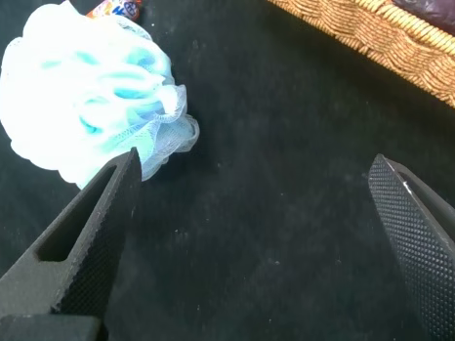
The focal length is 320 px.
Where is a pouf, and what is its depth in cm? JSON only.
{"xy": [87, 88], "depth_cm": 20.4}
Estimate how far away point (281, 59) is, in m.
0.273
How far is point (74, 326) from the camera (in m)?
0.061
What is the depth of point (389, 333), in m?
0.235
